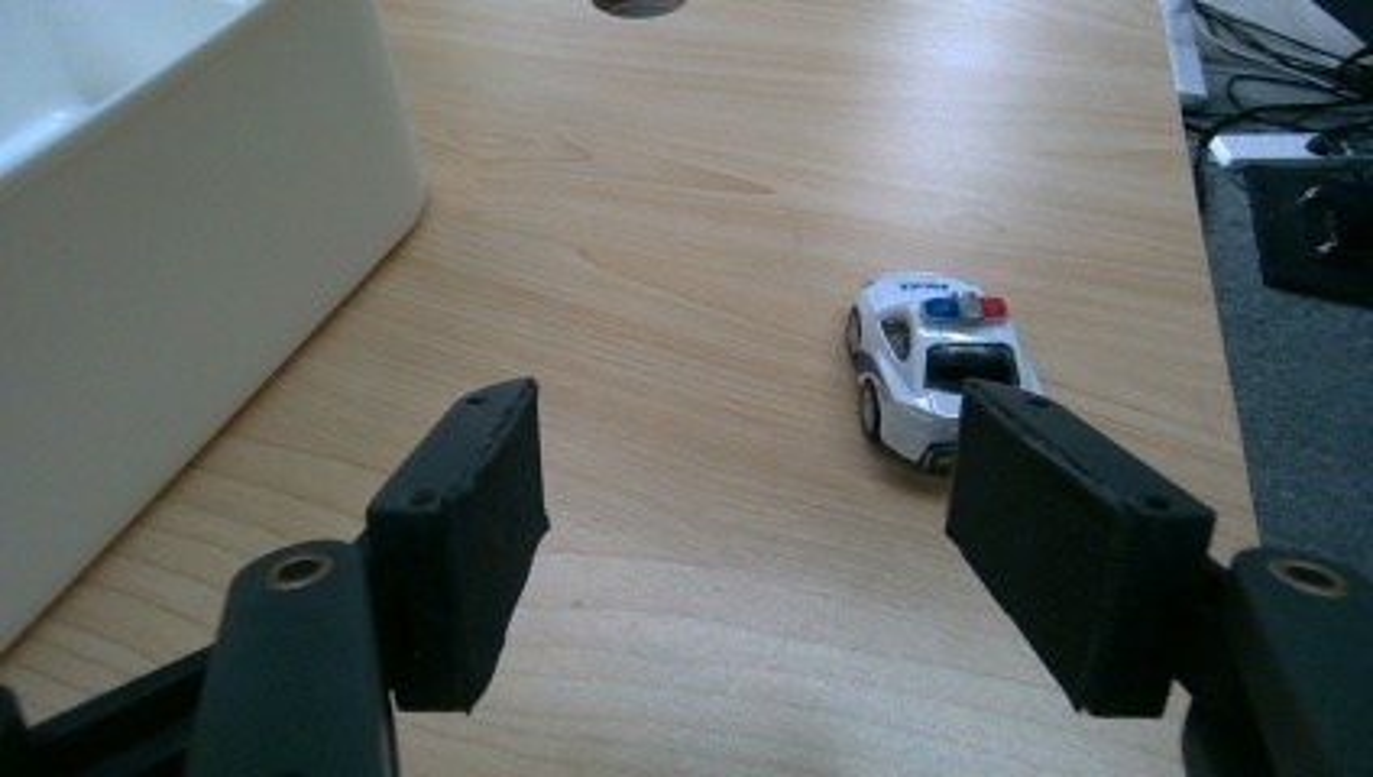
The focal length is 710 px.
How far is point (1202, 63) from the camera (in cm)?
137.5
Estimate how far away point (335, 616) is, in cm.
6.1
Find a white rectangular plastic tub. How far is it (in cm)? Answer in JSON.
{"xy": [212, 186], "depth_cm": 16.2}
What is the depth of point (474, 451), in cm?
8.1
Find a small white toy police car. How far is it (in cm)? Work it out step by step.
Pixel: (930, 338)
Opposite edges: (860, 418), (1000, 298)
Apparent span = √((1000 - 860)² + (418 - 298)²) = 184 px
Real span ≈ 4.7 cm
Depth = focal length · real span / apparent span = 710 · 4.7 / 184 = 18.1 cm
